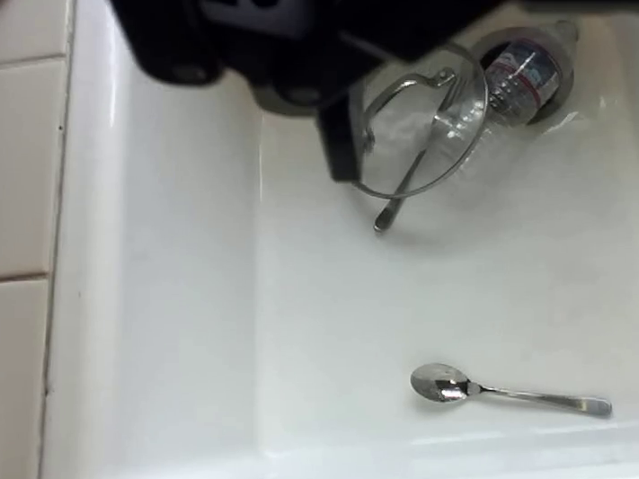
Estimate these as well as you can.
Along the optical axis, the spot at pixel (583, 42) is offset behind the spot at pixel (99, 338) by 3.1 inches.
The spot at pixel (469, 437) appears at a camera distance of 11.9 inches.
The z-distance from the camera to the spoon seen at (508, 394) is 11.8 inches.
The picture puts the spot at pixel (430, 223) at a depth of 13.4 inches.
